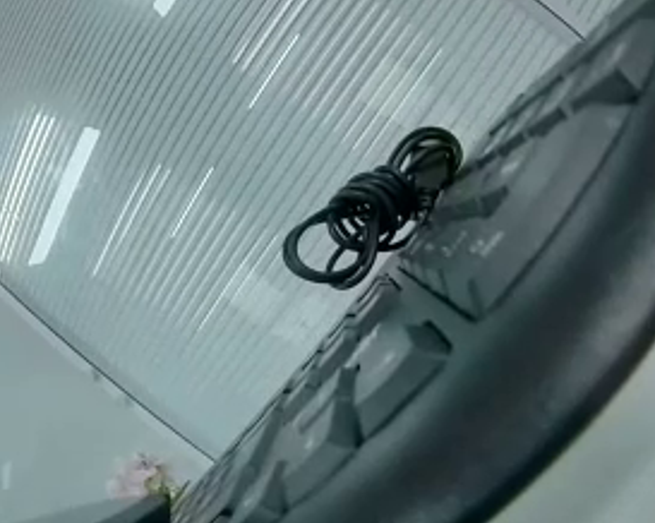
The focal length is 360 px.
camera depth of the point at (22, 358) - 66.1 centimetres.
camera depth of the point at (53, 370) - 65.8 centimetres.
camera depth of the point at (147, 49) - 58.9 centimetres.
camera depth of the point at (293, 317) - 62.1 centimetres.
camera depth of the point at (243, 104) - 59.1 centimetres.
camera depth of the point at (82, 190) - 62.1 centimetres.
